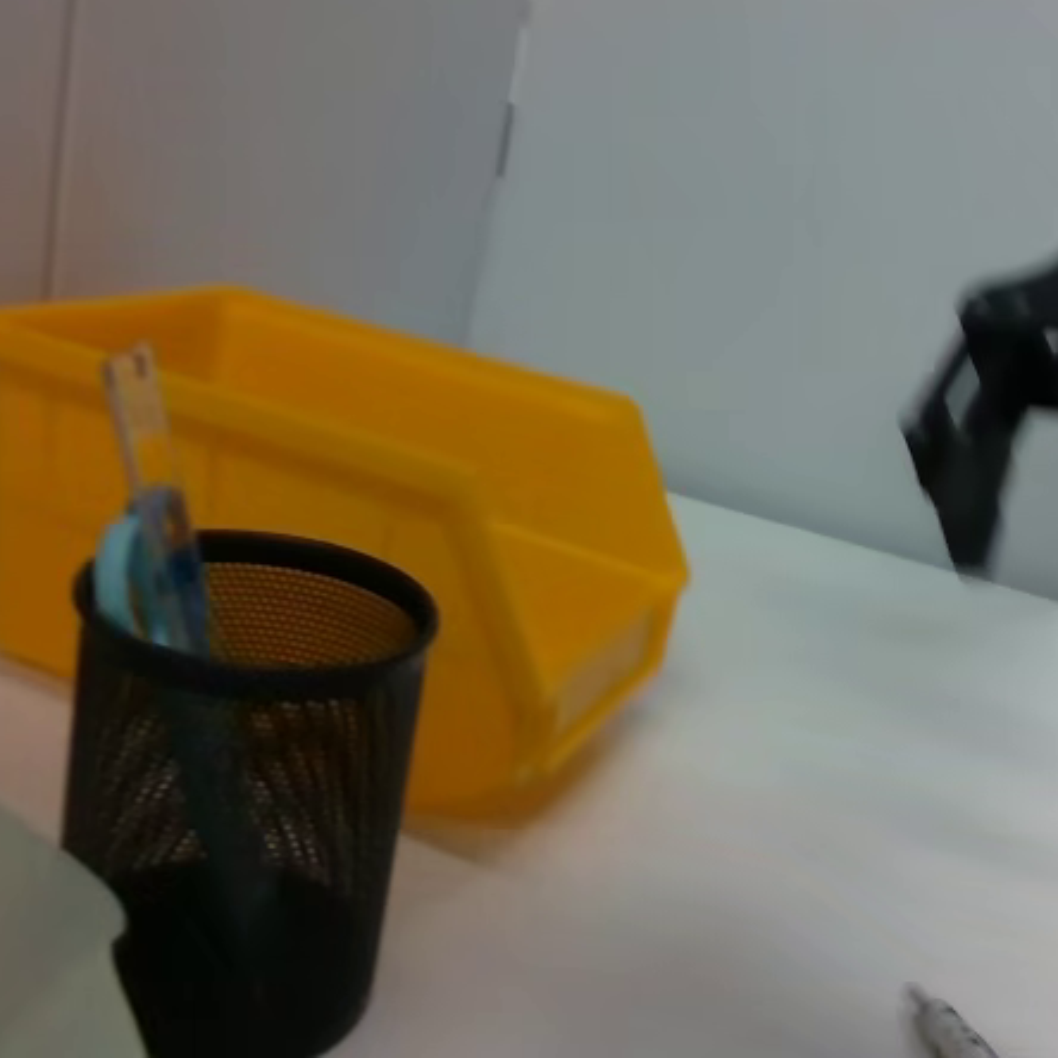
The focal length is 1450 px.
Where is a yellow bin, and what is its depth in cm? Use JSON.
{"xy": [334, 473], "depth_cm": 43.0}
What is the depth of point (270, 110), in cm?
63.3
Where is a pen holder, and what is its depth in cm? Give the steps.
Pixel: (234, 773)
Endpoints: (67, 788), (401, 804)
Span in the image = √((401 - 67)² + (804 - 788)²) = 334 px
Physical span ≈ 7.4 cm
Distance = focal length · physical span / span in the image = 1450 · 7.4 / 334 = 32.1 cm
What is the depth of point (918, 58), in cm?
79.3
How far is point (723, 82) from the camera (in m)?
0.83
